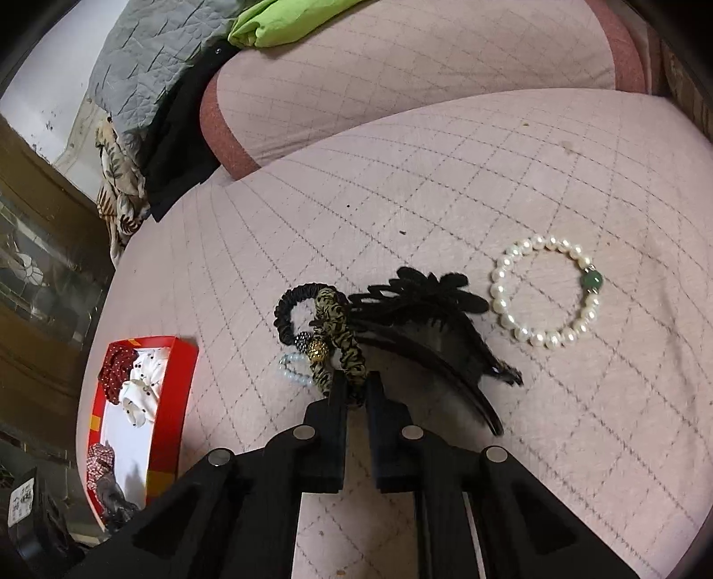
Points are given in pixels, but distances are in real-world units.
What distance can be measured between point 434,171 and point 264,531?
0.239 metres

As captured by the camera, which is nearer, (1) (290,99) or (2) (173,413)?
(2) (173,413)

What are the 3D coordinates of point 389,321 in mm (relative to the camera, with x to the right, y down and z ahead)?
(21, 7, 153)

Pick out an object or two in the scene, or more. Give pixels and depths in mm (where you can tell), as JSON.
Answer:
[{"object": "tiger-striped scrunchie", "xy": [339, 337], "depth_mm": 119}, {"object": "pearl bracelet", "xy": [544, 291]}, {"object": "pale blue bead bracelet", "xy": [290, 373]}, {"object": "black ruffled hair tie", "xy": [295, 307]}]

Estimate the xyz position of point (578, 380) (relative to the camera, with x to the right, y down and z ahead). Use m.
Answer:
(0.110, 0.035, 0.097)

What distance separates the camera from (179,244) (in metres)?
0.392

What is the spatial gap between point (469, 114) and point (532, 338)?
0.247 m

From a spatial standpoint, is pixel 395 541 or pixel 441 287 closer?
pixel 395 541

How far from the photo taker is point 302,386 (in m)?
0.167

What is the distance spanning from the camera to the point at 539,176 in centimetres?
15.0

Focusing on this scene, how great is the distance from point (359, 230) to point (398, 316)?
0.277 ft

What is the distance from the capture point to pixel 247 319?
0.712 feet

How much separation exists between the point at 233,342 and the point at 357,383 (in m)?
0.140

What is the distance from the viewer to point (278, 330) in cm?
19.0

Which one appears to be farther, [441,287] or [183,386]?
[183,386]

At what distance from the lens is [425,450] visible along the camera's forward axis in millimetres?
69

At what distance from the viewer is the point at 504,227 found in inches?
5.88

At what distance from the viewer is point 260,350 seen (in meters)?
0.196
